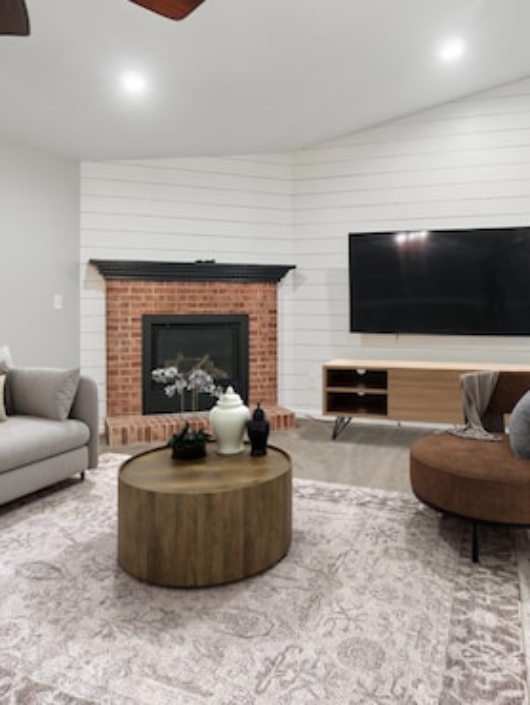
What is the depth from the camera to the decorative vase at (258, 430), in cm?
256.2
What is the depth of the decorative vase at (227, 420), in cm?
255.9
